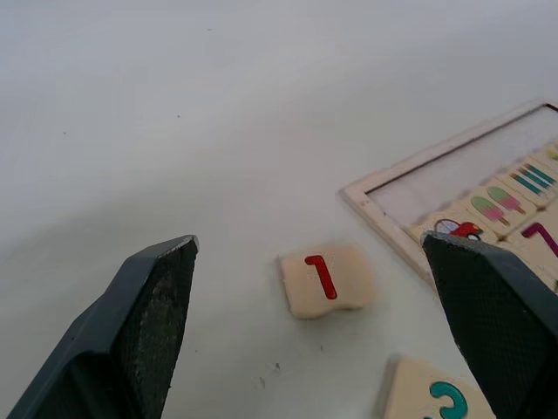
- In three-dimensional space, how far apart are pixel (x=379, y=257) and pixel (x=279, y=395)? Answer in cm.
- 7.3 centimetres
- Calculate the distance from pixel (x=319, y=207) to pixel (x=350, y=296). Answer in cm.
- 4.9 centimetres
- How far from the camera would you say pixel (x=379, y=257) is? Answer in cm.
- 15.4 centimetres
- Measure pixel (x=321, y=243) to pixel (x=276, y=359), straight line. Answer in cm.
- 5.5 centimetres
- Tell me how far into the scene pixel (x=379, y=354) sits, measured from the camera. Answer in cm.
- 12.6 centimetres
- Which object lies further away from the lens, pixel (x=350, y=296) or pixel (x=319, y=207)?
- Pixel (x=319, y=207)
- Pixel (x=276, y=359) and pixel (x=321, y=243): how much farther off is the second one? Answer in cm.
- 3.5 centimetres
